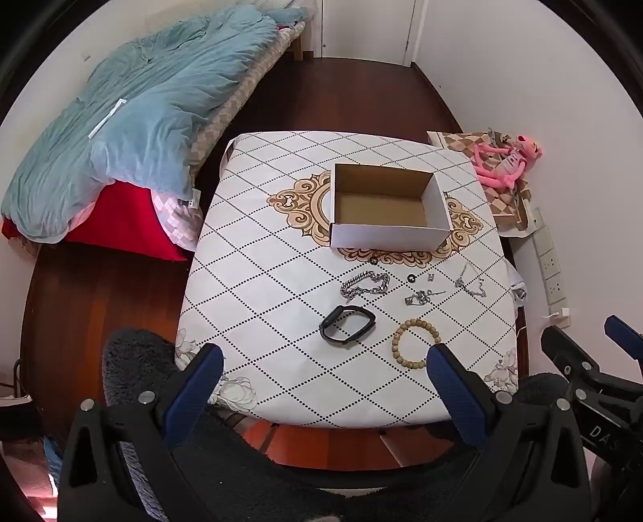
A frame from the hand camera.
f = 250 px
> please estimate depth for point (303, 369)
[centimeters] Reply in plain English.
The z-distance from the camera to point (303, 369) is 31.6 cm.
> What distance is the table at (249, 281) from the camera at? [centimeters] Reply in plain English.
The camera sees the table at (249, 281) at a depth of 36.2 cm.
> Camera distance of the blue quilt at (140, 112)? [centimeters] Reply in plain English.
The distance between the lens and the blue quilt at (140, 112) is 33.1 cm.
> Report the point-to-point distance between the empty white cardboard box at (388, 237) and the blue quilt at (140, 112). [centimeters] Reply in plain English.
The actual distance between the empty white cardboard box at (388, 237) and the blue quilt at (140, 112) is close to 56.6 cm.
> Of the empty white cardboard box at (388, 237) and point (161, 380), which has the smaller depth? Reply in plain English.
Comparing how far the empty white cardboard box at (388, 237) and point (161, 380) are from the camera, the nearer is point (161, 380).
> Can you tell how far the black wristband at (347, 323) is from the camera? [centimeters] Reply in plain English.
Seen from the camera, the black wristband at (347, 323) lies at a depth of 34.2 cm.
